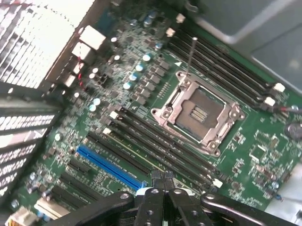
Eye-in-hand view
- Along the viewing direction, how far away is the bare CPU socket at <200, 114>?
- approx. 23.2 cm
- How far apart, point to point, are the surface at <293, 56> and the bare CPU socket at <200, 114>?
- approx. 11.1 cm
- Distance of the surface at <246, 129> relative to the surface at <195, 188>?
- approx. 9.9 cm
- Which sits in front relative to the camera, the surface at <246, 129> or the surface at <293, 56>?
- the surface at <293, 56>
